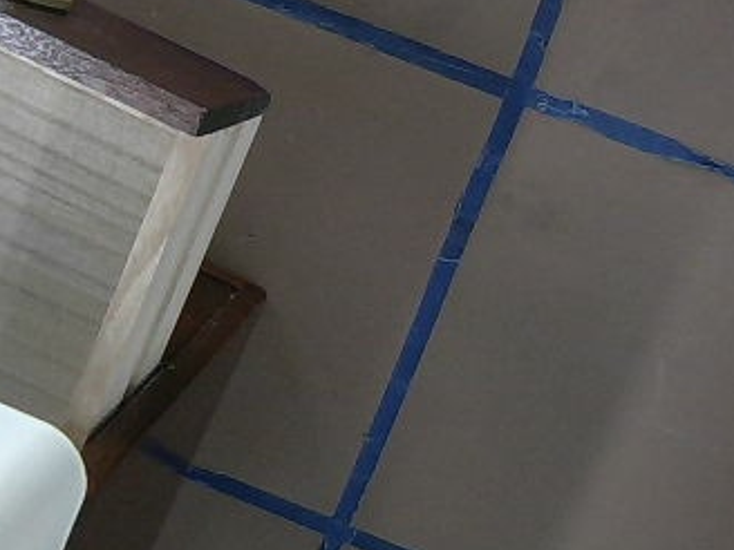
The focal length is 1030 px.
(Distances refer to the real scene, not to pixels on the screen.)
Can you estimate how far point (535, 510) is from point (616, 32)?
Roughly 9.2 inches.
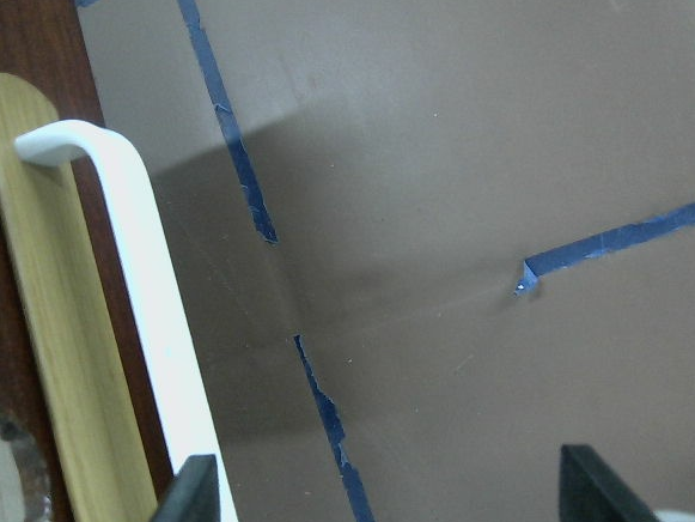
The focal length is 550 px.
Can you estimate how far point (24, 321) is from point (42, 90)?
Roughly 3.1 inches.
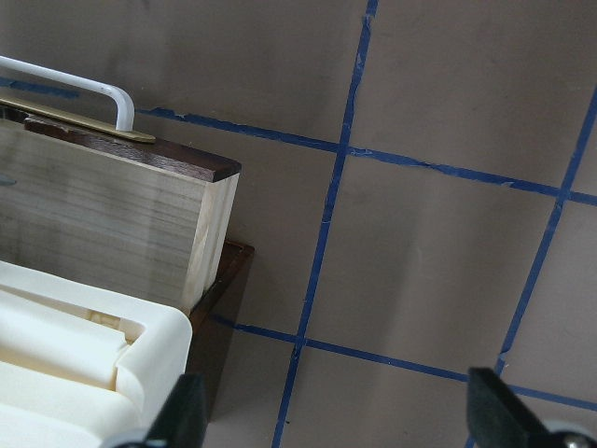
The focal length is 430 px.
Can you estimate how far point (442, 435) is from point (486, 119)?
Roughly 15.4 inches.
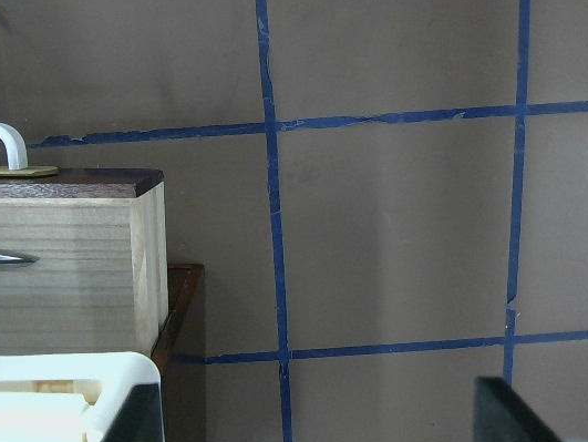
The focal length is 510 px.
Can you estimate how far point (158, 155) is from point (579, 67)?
Roughly 16.0 inches.
